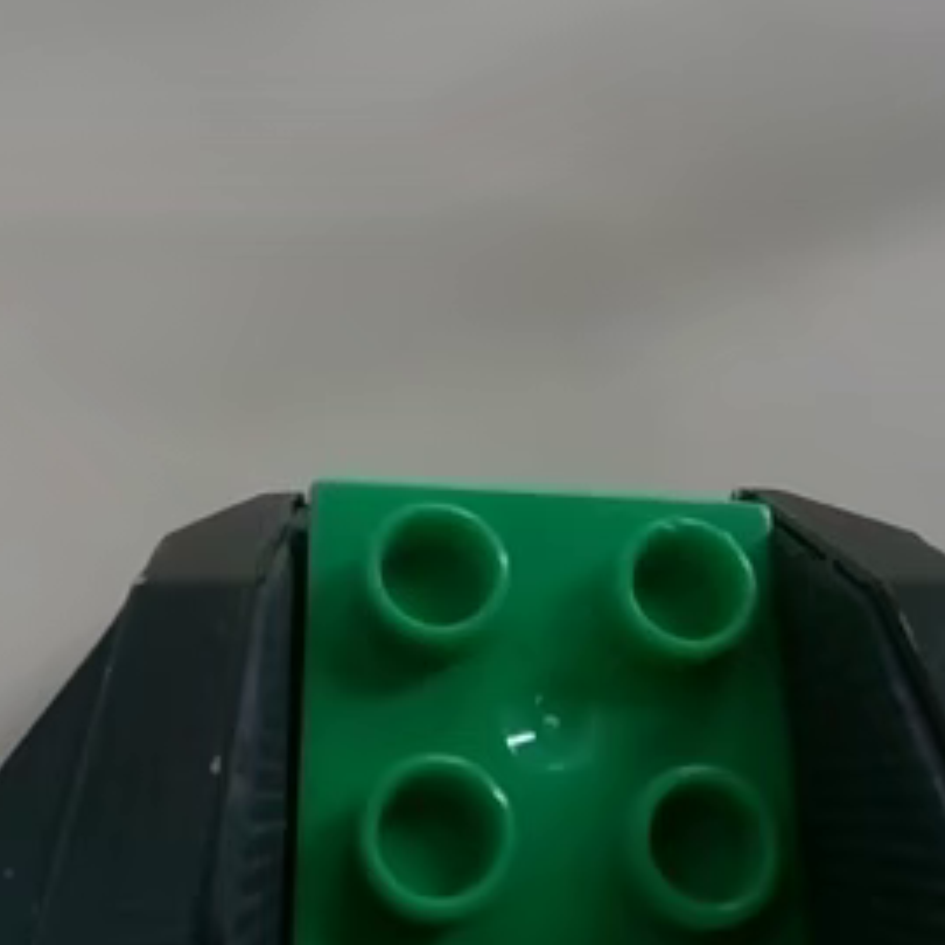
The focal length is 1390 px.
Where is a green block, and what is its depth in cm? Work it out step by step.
Location: (544, 729)
Edge pixels: (304, 733), (786, 753)
Apparent size = sqrt((786 - 304)^2 + (753 - 733)^2) = 482 px
True size: about 3.0 cm
Depth = focal length * true size / apparent size = 1390 * 3.0 / 482 = 8.7 cm
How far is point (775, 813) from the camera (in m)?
0.086
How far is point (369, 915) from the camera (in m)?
0.083
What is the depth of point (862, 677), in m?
0.077
